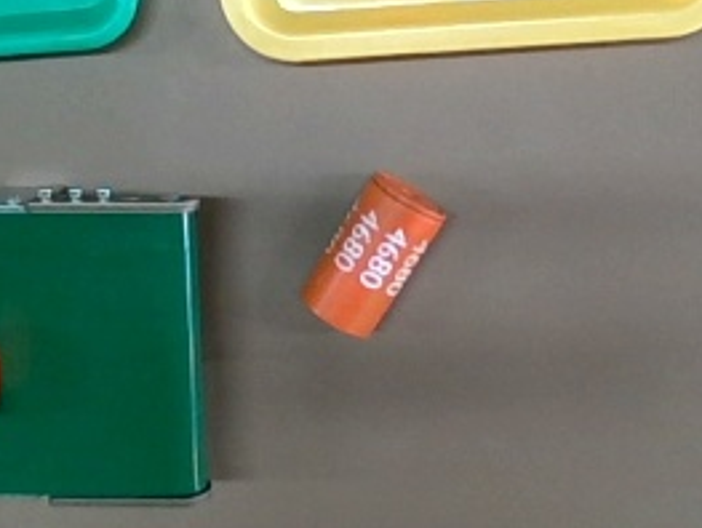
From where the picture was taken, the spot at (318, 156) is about 57 cm away.
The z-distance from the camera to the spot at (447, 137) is 56 cm.
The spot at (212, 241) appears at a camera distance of 58 cm.
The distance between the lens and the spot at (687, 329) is 58 cm.
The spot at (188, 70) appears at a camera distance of 56 cm.
